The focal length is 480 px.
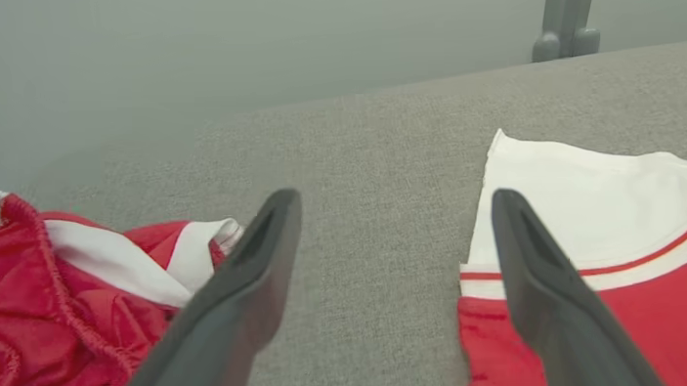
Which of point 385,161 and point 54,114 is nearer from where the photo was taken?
point 385,161

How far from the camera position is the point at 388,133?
0.36 metres

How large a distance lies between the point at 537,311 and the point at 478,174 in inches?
9.47

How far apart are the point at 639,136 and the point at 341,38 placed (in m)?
0.45

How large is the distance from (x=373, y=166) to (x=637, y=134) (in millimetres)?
187

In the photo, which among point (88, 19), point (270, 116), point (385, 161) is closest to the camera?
point (385, 161)

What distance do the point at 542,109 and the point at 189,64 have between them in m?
0.50

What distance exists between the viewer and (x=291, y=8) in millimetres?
631

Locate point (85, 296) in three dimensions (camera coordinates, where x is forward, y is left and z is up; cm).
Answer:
(24.4, 12.7, -5.1)

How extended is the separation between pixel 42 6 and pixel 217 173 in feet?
1.40

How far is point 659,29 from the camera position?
0.70m

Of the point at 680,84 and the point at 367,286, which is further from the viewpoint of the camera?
the point at 680,84

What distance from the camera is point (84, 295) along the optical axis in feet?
0.81

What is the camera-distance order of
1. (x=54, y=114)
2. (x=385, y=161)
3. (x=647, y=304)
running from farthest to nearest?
1. (x=54, y=114)
2. (x=385, y=161)
3. (x=647, y=304)

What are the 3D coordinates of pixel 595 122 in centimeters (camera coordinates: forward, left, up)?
(33.6, -18.5, 5.2)

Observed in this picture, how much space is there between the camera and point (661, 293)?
223 millimetres

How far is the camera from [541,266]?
0.08 metres

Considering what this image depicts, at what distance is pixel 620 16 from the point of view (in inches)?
26.84

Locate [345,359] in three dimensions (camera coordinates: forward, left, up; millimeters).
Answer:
(237, -1, -82)

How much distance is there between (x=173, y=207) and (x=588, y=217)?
27.1cm

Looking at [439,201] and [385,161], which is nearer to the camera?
[439,201]

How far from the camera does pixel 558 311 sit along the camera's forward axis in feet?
0.24

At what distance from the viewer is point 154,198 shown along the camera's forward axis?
354 millimetres
